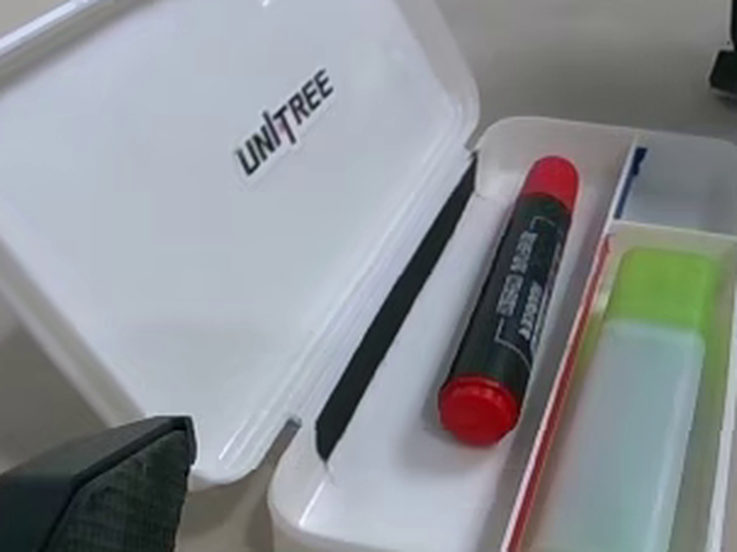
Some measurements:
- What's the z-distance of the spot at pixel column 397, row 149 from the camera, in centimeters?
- approx. 28.8 centimeters
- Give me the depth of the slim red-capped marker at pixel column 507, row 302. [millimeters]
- approx. 234 millimeters
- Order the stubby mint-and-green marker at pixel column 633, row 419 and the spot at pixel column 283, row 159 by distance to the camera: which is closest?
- the stubby mint-and-green marker at pixel column 633, row 419
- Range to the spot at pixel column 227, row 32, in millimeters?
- approx. 235 millimeters
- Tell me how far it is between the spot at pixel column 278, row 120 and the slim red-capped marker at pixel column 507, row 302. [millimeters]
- approx. 71 millimeters
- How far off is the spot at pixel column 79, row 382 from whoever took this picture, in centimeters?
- approx. 16.9 centimeters
